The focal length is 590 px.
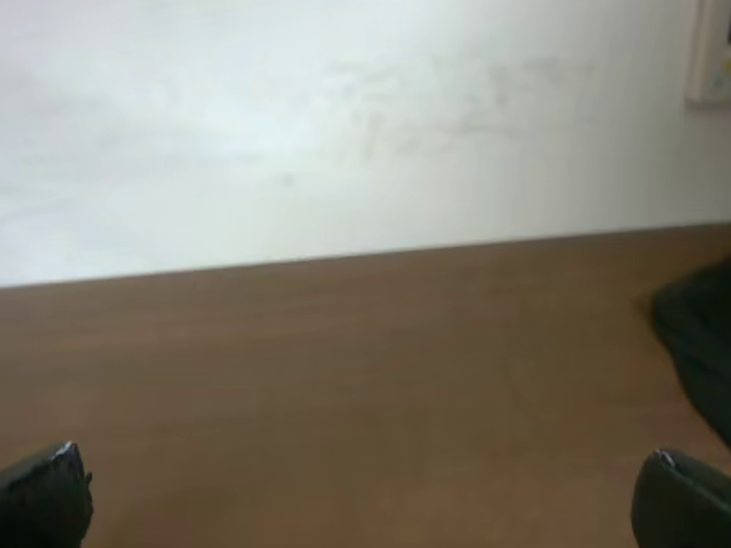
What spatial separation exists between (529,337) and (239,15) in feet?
1.311

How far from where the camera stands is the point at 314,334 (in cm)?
54.1

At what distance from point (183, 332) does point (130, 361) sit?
55 mm

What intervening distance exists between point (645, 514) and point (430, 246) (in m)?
0.583

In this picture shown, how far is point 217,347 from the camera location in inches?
21.18

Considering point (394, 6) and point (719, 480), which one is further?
point (394, 6)

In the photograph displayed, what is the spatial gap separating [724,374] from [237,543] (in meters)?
0.356

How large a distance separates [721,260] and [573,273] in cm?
14.6

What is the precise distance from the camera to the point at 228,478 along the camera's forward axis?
39.8cm

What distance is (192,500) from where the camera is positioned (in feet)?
1.263

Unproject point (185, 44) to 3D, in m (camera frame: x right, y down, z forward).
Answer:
(-0.174, -0.223, 0.557)

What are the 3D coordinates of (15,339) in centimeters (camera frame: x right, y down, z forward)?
(-35.1, 6.6, 58.2)

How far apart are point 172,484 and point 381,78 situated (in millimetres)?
409

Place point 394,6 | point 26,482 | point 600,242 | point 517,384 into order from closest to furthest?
point 26,482 → point 517,384 → point 394,6 → point 600,242

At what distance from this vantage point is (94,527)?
37.2cm

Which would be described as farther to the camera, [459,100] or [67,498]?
[459,100]

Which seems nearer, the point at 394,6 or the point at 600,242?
the point at 394,6

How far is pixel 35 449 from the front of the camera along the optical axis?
1.447 feet

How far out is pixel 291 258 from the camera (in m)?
0.676

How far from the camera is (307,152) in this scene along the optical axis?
61.5 cm

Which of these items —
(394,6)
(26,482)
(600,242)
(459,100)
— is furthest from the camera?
(600,242)

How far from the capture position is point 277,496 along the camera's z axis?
382mm

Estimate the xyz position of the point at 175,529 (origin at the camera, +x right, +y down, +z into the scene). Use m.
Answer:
(-0.118, 0.159, 0.366)
